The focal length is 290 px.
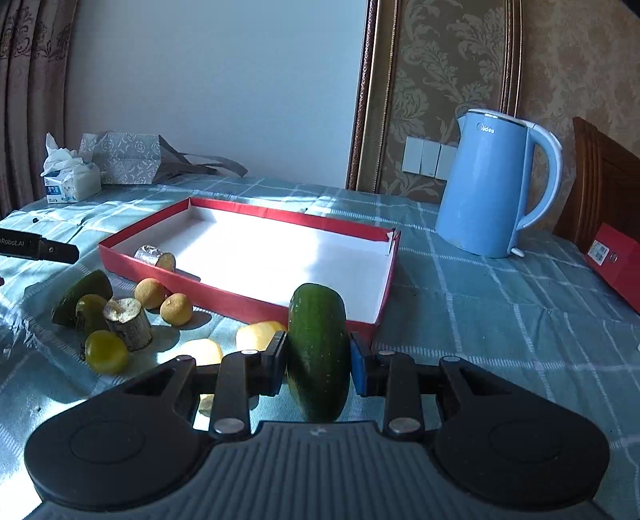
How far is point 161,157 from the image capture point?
0.576m

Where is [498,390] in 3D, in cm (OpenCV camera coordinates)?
(5.0, 3.4, 6.7)

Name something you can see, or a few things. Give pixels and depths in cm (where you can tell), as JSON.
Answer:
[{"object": "red box", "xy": [616, 260]}, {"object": "green wedge", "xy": [84, 290], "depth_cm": 21.5}, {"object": "kettle", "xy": [485, 184], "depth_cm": 39.9}]

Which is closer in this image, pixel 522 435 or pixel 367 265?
pixel 522 435

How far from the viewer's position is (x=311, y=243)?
384 mm

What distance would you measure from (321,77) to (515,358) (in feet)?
2.442

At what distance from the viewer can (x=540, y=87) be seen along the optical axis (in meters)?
0.545

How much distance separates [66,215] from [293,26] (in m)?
0.719

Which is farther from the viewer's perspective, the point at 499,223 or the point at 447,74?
the point at 447,74

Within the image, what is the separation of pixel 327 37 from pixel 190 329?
765mm

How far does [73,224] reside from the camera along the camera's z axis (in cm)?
39.3

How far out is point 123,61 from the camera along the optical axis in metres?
0.718

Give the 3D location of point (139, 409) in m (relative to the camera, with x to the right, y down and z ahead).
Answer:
(-0.041, 0.033, 0.055)

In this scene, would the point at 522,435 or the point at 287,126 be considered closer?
the point at 522,435

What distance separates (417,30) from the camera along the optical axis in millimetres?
525

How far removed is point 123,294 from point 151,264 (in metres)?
0.049

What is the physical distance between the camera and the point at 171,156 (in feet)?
2.024

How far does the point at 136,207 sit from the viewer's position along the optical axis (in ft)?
1.564
